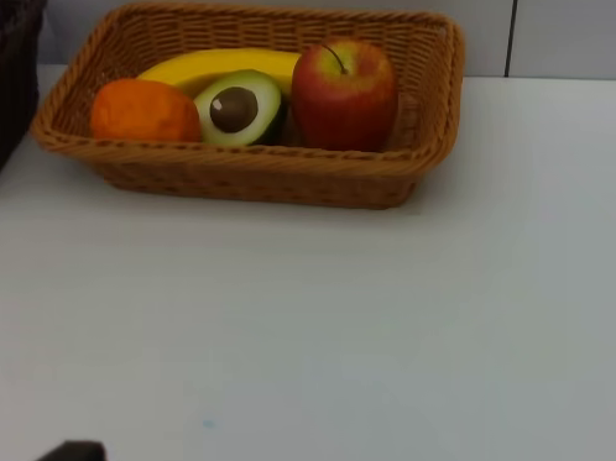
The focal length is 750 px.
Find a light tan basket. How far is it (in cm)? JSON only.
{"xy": [146, 33], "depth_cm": 66.2}
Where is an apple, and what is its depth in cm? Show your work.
Location: (344, 97)
Edge pixels: (292, 92), (397, 96)
Span in pixels = √((397 − 292)² + (96 − 92)²) = 105 px
True span ≈ 7.8 cm
Depth = focal length × true span / span in pixels = 750 × 7.8 / 105 = 55.7 cm
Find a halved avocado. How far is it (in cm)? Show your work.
Location: (241, 108)
Edge pixels: (198, 112), (286, 104)
Span in pixels = √((286 − 198)² + (112 − 104)²) = 88 px
True span ≈ 6.8 cm
Depth = focal length × true span / span in pixels = 750 × 6.8 / 88 = 58.0 cm
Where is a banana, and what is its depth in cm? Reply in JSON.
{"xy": [189, 72], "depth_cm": 60.2}
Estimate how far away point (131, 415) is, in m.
0.447
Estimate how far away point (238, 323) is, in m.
0.496
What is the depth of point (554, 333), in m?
0.497
